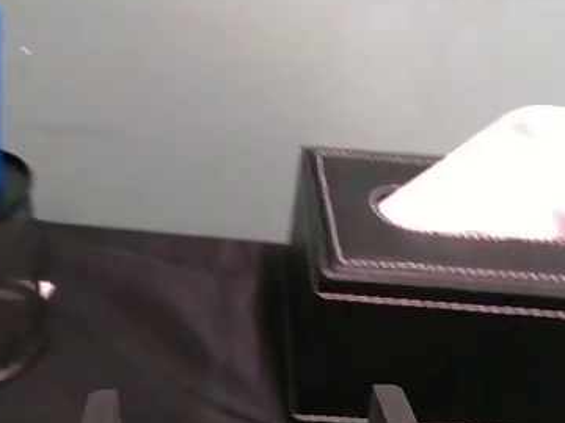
In camera coordinates, the spot at pixel column 49, row 273 has a depth of 37.5 cm.
The spot at pixel column 51, row 229 is at a depth of 41.6 cm.
The camera sees the spot at pixel column 375, row 60 at a depth of 64.1 cm.
The picture puts the spot at pixel column 212, row 309 at a depth of 36.7 cm.
From the look of it, the spot at pixel column 162, row 14 is 61.2 cm from the camera.
Given the spot at pixel column 448, row 343 and the spot at pixel column 390, row 182, the farther one from the lens is the spot at pixel column 390, row 182.
